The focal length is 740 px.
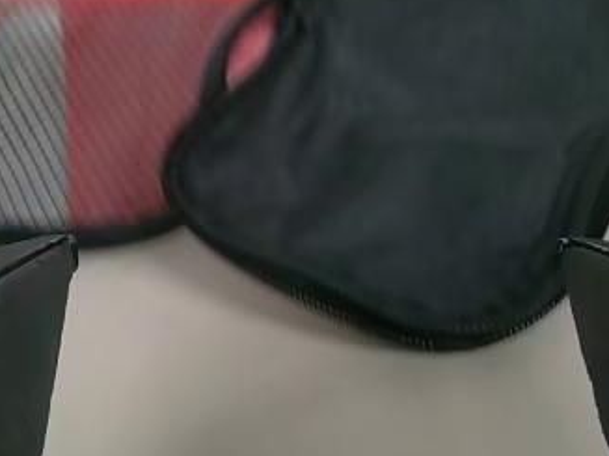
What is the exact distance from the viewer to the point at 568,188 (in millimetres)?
210

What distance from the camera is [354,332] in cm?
18.7

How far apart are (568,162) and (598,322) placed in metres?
0.13

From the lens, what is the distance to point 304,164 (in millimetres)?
219

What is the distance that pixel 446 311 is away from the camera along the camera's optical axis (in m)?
0.18

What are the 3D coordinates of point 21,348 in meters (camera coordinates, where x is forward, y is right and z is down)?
(0.079, -0.031, 0.013)

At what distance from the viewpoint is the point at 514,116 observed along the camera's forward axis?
231 mm

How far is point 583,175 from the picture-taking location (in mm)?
213

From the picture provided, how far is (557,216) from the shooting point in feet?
0.67

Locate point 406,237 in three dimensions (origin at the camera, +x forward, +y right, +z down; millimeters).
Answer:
(199, 27, 2)

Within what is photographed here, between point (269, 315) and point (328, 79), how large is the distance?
89 mm

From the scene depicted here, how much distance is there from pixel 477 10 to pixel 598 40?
1.73 inches

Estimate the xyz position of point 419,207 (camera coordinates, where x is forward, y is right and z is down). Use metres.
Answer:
(0.207, 0.032, -0.006)

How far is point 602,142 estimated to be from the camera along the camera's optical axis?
0.22 m

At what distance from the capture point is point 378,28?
26.4 centimetres
